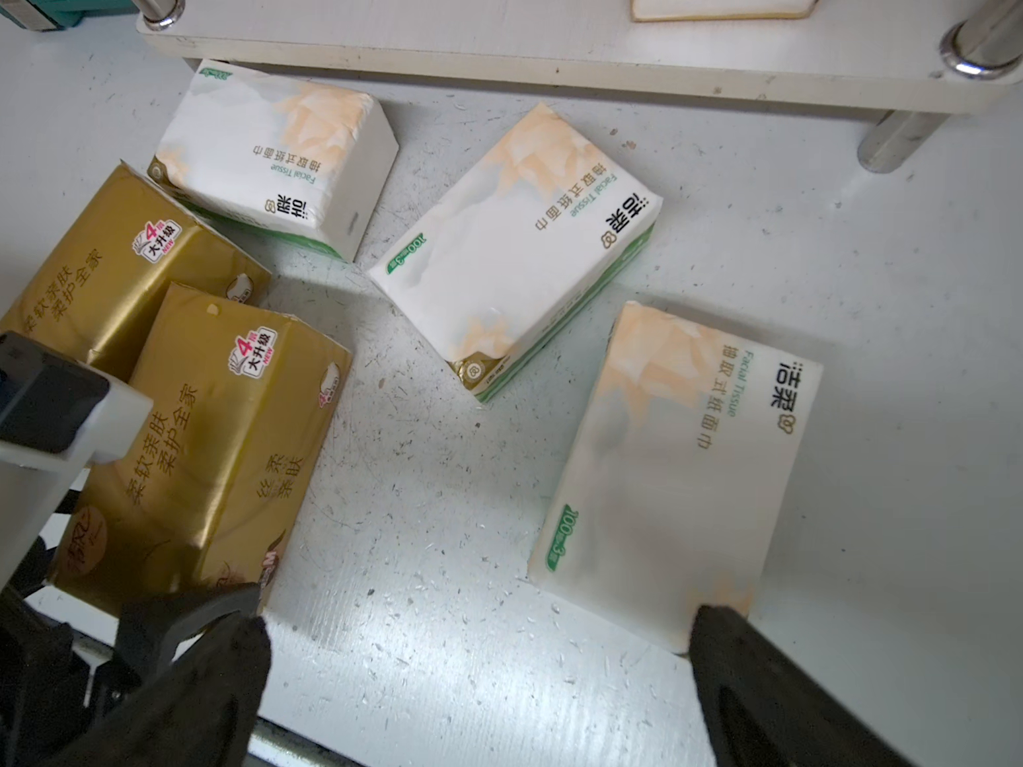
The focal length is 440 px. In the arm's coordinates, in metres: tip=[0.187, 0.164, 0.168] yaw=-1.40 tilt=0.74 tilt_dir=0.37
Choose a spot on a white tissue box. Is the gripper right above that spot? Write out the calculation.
White tissue box: at (277, 152)
Going straight down, the gripper lands at: (522, 563)
Gap right in the picture ~ -0.144 m
Gap up in the picture ~ 0.225 m
Picture right, in the arm's axes = (cos(yaw), sin(yaw)) = (cos(-1.40), sin(-1.40)) = (0.170, -0.985)
Picture up, in the arm's axes = (-sin(yaw), cos(yaw)) = (0.985, 0.170)
Move = gap right * picture right + gap up * picture up = -0.144 * (0.170, -0.985) + 0.225 * (0.985, 0.170) = (0.197, 0.180) m
New position = tip + move = (0.187, 0.164) + (0.197, 0.180) = (0.384, 0.344) m
Length of the move = sqrt(0.197**2 + 0.180**2) = 0.267 m
Lined up (within 0.02 m)? 0.267 >= 0.02, so no
